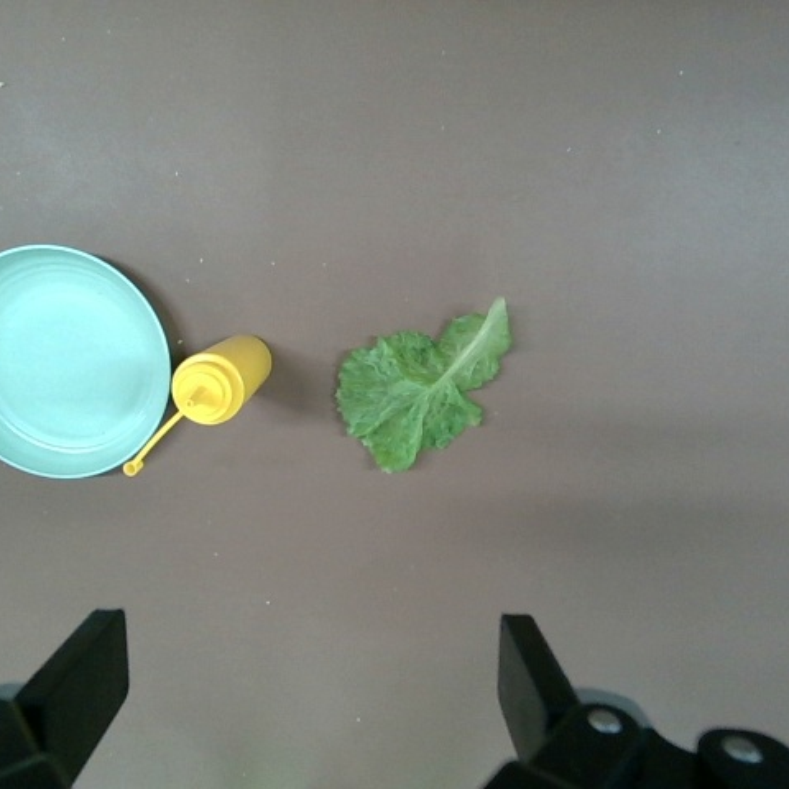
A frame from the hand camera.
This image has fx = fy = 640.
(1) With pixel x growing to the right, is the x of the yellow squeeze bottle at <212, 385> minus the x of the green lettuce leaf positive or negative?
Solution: negative
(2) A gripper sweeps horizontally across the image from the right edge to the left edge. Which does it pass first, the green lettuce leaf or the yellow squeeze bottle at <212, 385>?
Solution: the green lettuce leaf
